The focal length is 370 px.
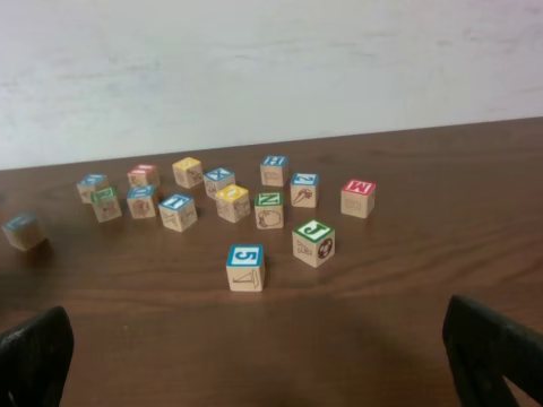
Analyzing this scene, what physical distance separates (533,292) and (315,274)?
0.18 m

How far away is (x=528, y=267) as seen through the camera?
335 millimetres

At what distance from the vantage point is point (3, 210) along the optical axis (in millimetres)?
494

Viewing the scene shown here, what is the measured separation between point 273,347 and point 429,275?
0.511 ft

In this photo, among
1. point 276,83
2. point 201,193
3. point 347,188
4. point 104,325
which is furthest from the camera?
point 276,83

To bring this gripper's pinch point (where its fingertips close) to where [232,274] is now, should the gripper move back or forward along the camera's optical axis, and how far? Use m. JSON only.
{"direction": "forward", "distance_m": 0.227}

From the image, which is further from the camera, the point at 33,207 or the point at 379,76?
the point at 379,76

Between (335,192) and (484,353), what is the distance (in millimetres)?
386

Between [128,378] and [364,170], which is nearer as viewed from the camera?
[128,378]

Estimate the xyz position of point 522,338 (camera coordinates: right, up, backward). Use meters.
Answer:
(0.049, -0.026, -0.074)

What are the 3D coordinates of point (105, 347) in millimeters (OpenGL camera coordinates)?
(-135, -117, -290)

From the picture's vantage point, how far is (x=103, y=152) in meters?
0.61

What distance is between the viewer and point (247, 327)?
29.9 centimetres

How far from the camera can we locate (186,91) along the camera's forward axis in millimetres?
565

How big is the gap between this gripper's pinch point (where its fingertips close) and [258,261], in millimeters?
226

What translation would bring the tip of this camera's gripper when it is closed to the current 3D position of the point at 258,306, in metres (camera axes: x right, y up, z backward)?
(-0.006, -0.054, -0.221)

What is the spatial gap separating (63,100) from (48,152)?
102 millimetres

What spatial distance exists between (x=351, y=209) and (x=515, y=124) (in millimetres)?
370

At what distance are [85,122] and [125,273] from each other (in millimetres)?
334

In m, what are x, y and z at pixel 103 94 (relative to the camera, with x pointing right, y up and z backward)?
(-0.264, 0.171, -0.558)

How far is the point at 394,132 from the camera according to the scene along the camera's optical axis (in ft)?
2.00

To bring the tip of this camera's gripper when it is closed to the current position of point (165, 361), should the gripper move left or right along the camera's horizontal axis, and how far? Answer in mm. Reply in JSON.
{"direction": "left", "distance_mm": 75}

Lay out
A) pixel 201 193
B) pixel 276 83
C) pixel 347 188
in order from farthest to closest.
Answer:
1. pixel 276 83
2. pixel 201 193
3. pixel 347 188

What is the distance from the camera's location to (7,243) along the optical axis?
1.388 ft

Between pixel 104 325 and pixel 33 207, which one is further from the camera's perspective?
pixel 33 207

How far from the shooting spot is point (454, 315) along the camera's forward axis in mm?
95

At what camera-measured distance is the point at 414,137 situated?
0.59 meters
